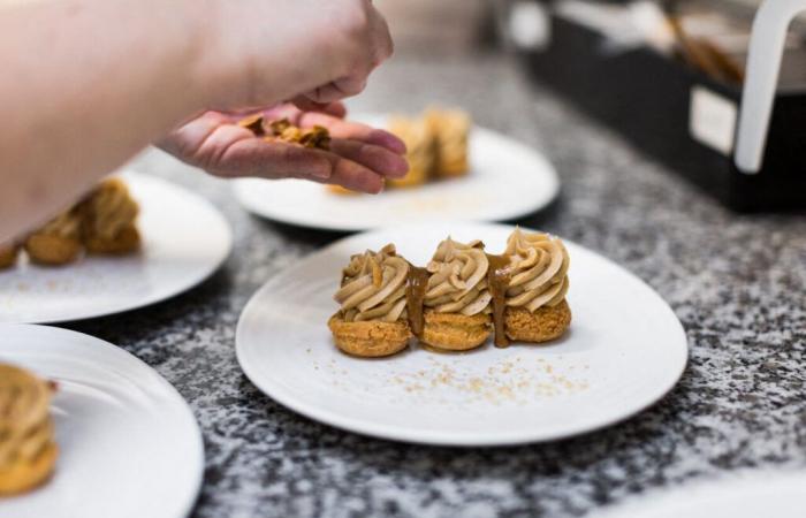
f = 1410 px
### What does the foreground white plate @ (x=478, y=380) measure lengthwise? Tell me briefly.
Probably 265 mm.

